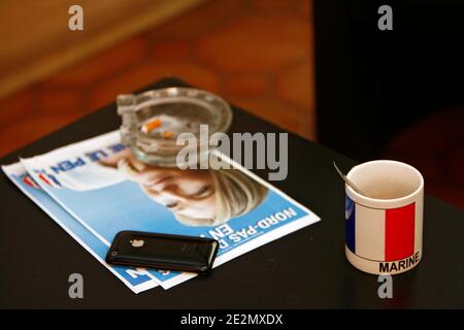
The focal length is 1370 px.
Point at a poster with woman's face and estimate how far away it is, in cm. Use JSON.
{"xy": [165, 198], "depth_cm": 155.5}
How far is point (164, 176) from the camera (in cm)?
159.6
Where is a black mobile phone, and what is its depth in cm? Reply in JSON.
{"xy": [163, 252], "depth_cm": 144.8}
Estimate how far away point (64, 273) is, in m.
1.440
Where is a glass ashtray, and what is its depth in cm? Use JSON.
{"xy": [170, 122], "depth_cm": 169.5}
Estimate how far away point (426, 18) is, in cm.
191.1
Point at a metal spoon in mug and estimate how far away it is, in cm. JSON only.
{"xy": [348, 180], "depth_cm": 139.6}
